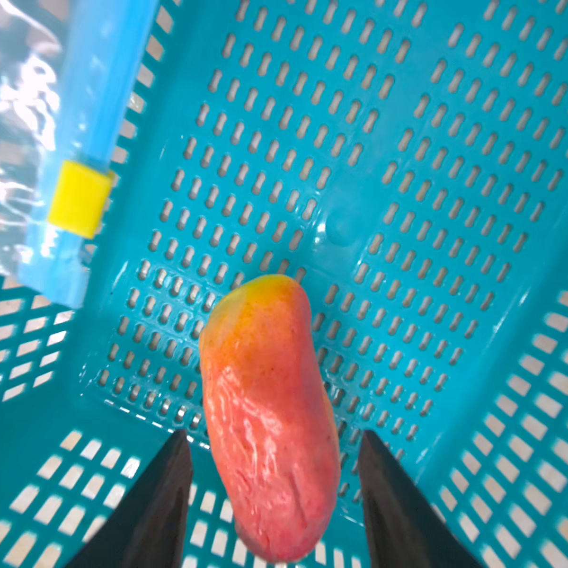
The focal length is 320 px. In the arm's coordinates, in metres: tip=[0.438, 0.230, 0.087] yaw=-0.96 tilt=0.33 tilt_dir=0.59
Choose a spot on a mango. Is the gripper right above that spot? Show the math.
Mango: pixel (268, 411)
Where the gripper would land: (280, 412)
Gap right in the picture: about -0.004 m
Gap up in the picture: about -0.001 m
Picture right, in the arm's axes = (cos(yaw), sin(yaw)) = (cos(-0.96), sin(-0.96)) = (0.574, -0.819)
Picture up, in the arm's axes = (-sin(yaw), cos(yaw)) = (0.819, 0.574)
Move = gap right * picture right + gap up * picture up = -0.004 * (0.574, -0.819) + (-0.001) * (0.819, 0.574) = (-0.003, 0.003) m
Goal = tip + move = (0.438, 0.230) + (-0.003, 0.003) = (0.435, 0.233) m
Length of the move = sqrt((-0.003)^2 + 0.003^2) = 0.004 m
Lined up (within 0.02 m)? 0.004 < 0.02, so yes
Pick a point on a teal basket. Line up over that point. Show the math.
Teal basket: pixel (480, 166)
Where the gripper would land: (280, 412)
Gap right in the picture: about 0.092 m
Gap up in the picture: about 0.088 m
Picture right, in the arm's axes = (cos(yaw), sin(yaw)) = (cos(-0.96), sin(-0.96)) = (0.574, -0.819)
Picture up, in the arm's axes = (-sin(yaw), cos(yaw)) = (0.819, 0.574)
Move = gap right * picture right + gap up * picture up = 0.092 * (0.574, -0.819) + 0.088 * (0.819, 0.574) = (0.125, -0.025) m
Goal = tip + move = (0.438, 0.230) + (0.125, -0.025) = (0.563, 0.205) m
Length of the move = sqrt(0.125^2 + (-0.025)^2) = 0.127 m
Lined up to begin with (within 0.02 m)? 0.127 >= 0.02, so no
